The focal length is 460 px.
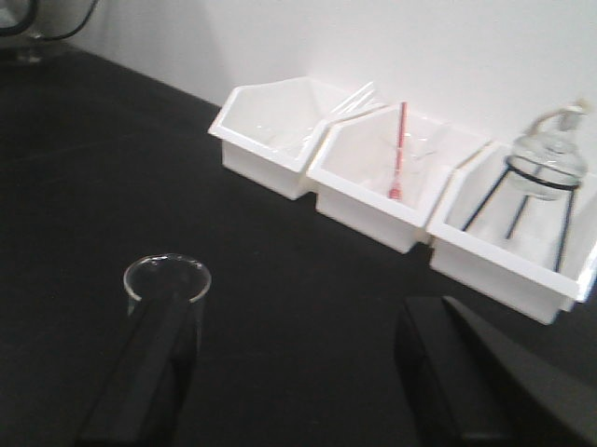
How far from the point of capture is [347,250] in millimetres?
555

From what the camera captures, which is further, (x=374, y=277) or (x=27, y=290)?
(x=374, y=277)

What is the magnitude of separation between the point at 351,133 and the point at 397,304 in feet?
0.81

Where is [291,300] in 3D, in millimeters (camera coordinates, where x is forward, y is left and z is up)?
(461, 7, -91)

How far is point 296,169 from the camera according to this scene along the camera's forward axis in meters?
0.58

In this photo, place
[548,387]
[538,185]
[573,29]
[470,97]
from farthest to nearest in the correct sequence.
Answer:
[470,97], [573,29], [538,185], [548,387]

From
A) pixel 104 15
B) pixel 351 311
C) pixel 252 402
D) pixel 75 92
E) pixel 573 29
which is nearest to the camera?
pixel 252 402

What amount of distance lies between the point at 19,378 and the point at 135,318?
11.63 inches

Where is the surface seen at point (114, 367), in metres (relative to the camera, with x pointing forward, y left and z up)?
(0.085, 0.033, -0.029)

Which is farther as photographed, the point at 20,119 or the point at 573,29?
the point at 20,119

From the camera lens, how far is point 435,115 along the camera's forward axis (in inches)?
27.76

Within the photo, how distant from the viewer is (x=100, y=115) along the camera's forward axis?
78.7 cm

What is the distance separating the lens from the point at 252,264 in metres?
0.50

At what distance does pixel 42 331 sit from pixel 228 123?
37.8 cm

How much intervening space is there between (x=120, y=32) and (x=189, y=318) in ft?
3.47

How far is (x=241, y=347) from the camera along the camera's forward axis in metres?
0.40

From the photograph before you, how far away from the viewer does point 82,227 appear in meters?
0.50

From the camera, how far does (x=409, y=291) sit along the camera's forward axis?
50.6cm

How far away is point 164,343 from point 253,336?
33.0 centimetres

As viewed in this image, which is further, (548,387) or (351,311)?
(351,311)

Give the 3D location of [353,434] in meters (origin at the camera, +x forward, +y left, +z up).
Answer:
(0.349, -0.040, -0.168)

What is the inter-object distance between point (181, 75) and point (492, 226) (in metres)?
0.68

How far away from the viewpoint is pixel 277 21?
800 mm
